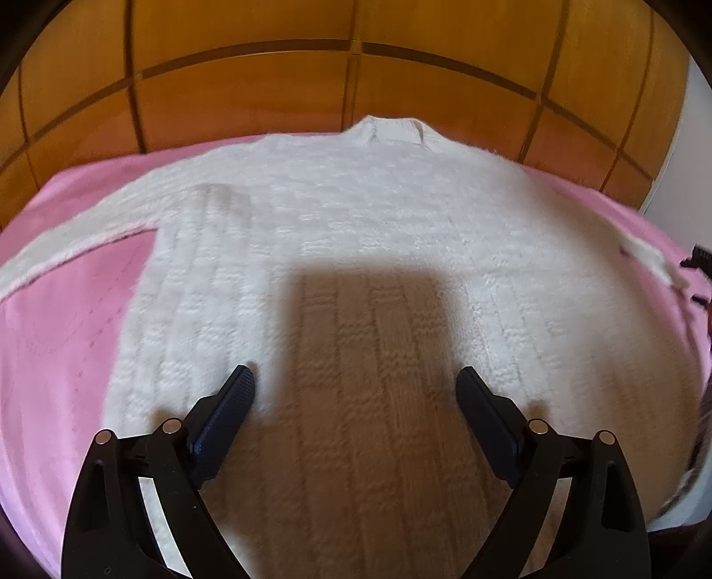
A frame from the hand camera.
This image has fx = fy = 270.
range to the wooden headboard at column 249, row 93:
340 mm.
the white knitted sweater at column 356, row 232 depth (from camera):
169 mm.
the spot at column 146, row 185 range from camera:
198 mm.
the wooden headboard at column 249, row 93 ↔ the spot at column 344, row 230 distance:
383 mm.
